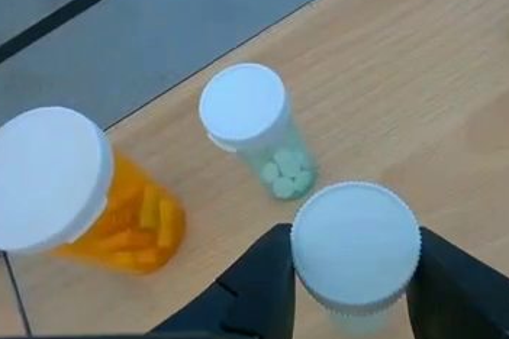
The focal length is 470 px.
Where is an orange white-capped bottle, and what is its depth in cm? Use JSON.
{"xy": [63, 199], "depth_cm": 13.3}
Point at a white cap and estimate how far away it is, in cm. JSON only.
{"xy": [39, 174], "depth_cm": 13.6}
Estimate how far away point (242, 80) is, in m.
0.141
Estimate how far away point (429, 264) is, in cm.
8.8
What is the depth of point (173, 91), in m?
0.221
